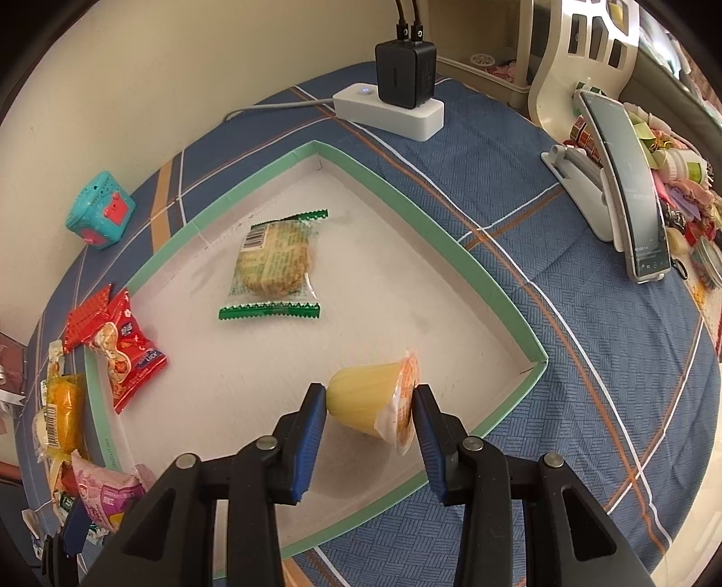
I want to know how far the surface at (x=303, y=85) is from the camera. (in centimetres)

30.9

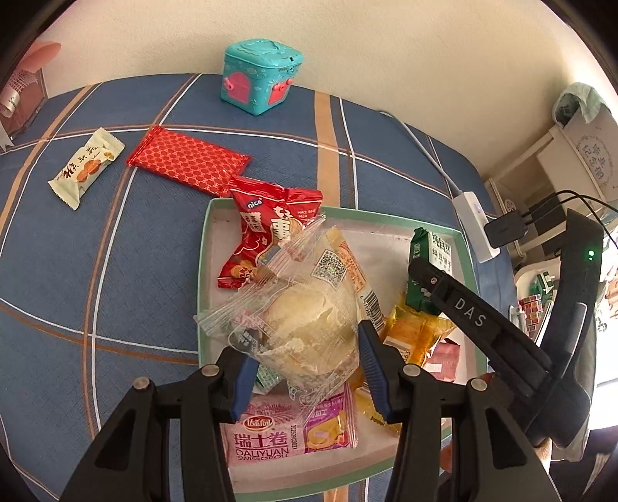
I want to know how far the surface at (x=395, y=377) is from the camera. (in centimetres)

7.3

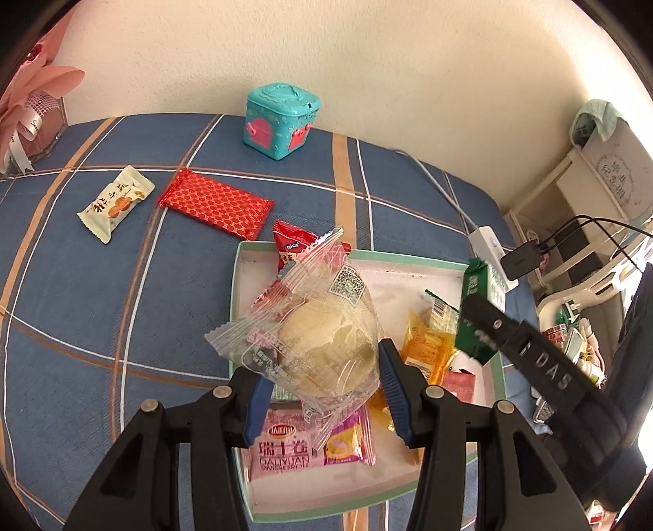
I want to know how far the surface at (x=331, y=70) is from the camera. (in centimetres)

27.6

